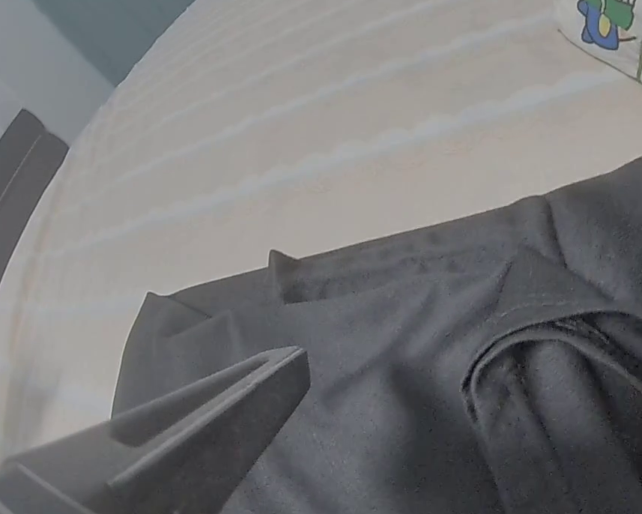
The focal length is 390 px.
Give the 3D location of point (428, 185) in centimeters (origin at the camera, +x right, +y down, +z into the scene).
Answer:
(5.3, -3.5, 18.9)

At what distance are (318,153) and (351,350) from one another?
14.6cm

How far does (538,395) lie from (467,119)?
0.151 meters

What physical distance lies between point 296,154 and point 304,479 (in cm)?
19.7

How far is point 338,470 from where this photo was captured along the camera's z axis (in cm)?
13.6

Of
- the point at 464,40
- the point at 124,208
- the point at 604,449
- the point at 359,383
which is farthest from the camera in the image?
the point at 124,208

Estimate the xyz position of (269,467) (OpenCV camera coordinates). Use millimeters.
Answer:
(-25, 85, 162)

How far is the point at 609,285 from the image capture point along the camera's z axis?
4.11 inches

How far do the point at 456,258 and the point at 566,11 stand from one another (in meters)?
0.164

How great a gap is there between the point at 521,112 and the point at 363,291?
12.1 centimetres

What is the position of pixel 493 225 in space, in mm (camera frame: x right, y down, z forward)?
(63, -10, 136)

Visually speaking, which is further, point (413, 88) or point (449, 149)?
point (413, 88)

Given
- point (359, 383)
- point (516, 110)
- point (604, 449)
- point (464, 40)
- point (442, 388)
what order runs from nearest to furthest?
1. point (604, 449)
2. point (442, 388)
3. point (359, 383)
4. point (516, 110)
5. point (464, 40)

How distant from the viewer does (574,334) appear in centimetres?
9.8

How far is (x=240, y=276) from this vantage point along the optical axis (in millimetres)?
237

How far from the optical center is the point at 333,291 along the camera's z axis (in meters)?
0.168

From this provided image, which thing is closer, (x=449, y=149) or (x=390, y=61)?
(x=449, y=149)

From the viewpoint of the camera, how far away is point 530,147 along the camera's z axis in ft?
0.524

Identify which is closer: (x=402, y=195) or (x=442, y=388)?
(x=442, y=388)

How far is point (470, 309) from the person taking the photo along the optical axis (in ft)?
0.424

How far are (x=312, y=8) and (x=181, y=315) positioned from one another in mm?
366

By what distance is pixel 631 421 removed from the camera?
8.4cm

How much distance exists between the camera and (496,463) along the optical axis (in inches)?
3.92
